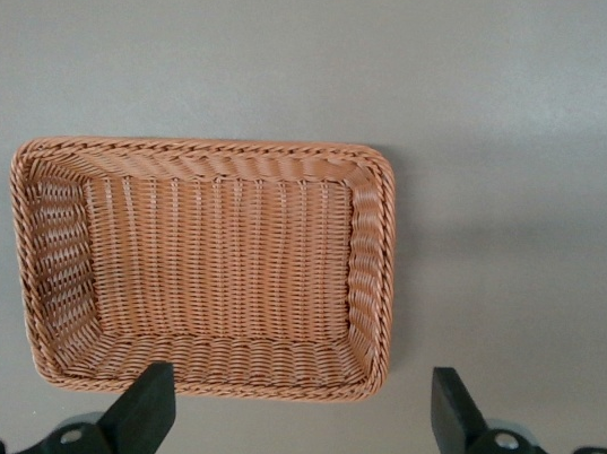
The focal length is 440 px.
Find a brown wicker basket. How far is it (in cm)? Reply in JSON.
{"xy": [231, 260], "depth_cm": 45.8}
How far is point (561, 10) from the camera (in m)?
0.416
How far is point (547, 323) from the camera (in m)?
0.472
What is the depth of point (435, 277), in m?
0.464
